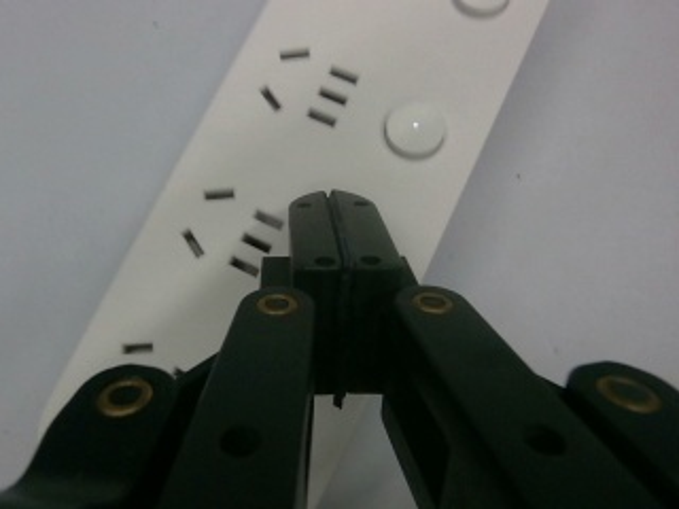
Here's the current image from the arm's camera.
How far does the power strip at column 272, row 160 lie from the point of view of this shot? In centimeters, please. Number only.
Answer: 11.4
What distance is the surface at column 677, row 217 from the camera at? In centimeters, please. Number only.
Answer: 14.3
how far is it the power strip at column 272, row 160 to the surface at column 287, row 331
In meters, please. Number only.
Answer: 0.058
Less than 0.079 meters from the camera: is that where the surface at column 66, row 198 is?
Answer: No
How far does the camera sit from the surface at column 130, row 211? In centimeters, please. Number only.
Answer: 14.5
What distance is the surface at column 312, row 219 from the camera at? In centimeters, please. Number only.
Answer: 9.3
